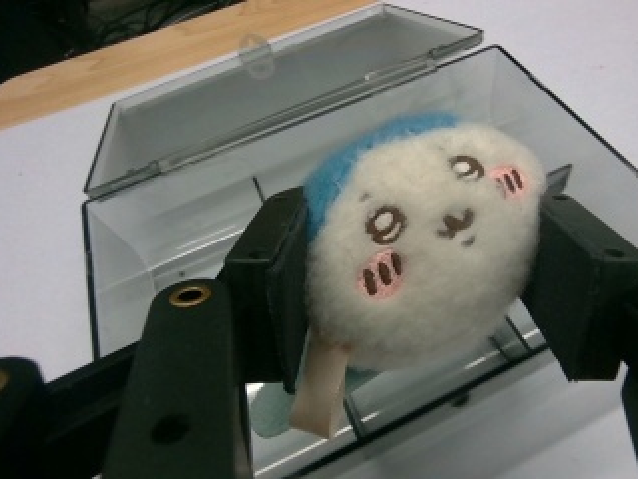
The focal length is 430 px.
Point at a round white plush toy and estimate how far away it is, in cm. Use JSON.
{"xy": [423, 194], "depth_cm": 7.8}
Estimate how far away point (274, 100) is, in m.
0.256
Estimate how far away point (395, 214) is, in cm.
7.7
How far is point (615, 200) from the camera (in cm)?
15.9
